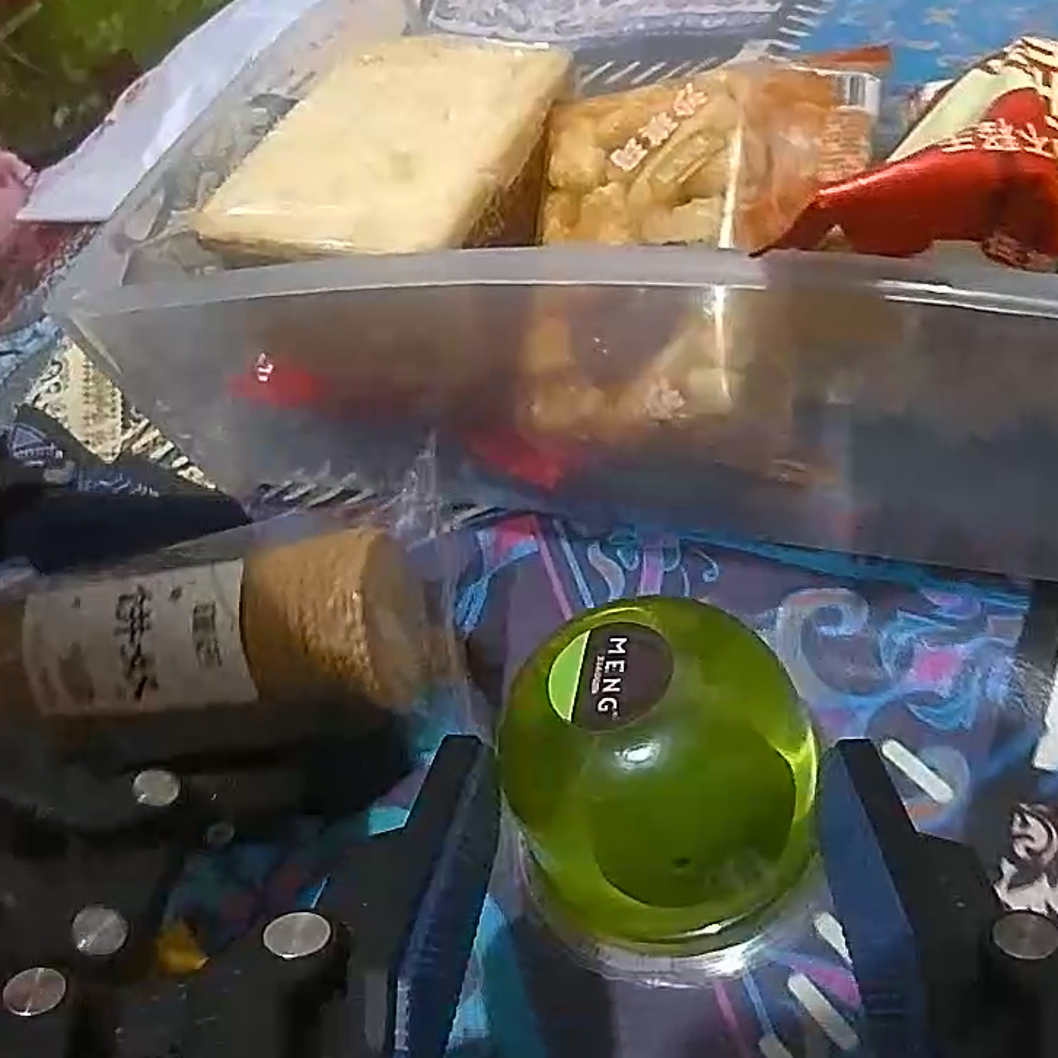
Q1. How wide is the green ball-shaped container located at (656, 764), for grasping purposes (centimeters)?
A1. 4 cm

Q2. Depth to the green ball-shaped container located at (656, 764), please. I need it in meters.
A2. 0.11 m

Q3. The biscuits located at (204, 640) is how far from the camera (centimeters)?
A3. 13 cm

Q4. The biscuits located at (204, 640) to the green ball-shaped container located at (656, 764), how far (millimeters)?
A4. 74 mm

